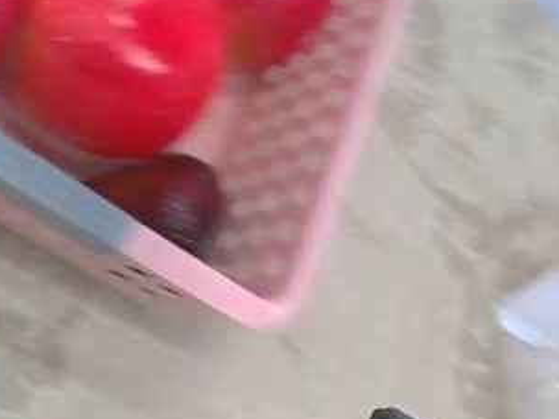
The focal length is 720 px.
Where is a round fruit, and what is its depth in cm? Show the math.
Pixel: (118, 45)
Endpoints: (21, 21), (223, 57)
Size in pixels = √((223 − 21)² + (57 − 21)²) = 205 px
Physical size ≈ 6.7 cm
Depth = focal length × physical size / size in pixels = 720 × 6.7 / 205 = 23.5 cm
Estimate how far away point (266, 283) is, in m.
0.247
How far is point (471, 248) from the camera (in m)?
0.423
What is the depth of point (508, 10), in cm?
46.5
